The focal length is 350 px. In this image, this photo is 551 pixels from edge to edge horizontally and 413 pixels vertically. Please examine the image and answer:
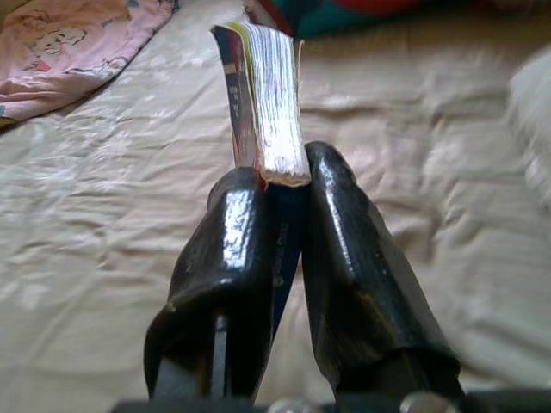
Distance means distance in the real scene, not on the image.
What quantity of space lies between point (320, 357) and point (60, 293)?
1.445 ft

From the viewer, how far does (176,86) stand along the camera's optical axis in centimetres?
75.1

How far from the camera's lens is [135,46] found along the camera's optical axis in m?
0.909

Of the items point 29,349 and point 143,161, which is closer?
point 29,349

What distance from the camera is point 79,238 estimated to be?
48.0 centimetres

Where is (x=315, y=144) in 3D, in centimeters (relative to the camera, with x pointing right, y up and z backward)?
(1.1, 1.6, -9.1)

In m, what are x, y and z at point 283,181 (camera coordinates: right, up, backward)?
(0.002, 0.005, -0.076)

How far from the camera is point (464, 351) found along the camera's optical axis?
291mm

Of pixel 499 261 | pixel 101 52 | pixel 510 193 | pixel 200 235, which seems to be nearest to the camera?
pixel 200 235

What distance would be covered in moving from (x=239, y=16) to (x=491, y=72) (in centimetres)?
68.3

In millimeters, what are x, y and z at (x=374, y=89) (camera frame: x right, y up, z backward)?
(177, 200, -597)

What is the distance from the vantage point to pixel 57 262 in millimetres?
455

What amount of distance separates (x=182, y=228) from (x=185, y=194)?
67mm

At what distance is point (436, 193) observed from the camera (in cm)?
43.0

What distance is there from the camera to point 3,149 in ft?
2.281

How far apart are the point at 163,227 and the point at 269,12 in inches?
21.11

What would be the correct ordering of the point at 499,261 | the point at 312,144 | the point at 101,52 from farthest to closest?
the point at 101,52 > the point at 499,261 > the point at 312,144

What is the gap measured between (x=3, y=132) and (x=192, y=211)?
0.561 metres

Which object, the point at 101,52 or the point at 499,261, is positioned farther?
the point at 101,52

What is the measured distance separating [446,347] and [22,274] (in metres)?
0.531

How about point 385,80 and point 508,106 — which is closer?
point 508,106

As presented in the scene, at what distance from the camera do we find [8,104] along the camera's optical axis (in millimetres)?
750

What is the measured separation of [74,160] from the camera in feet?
2.052
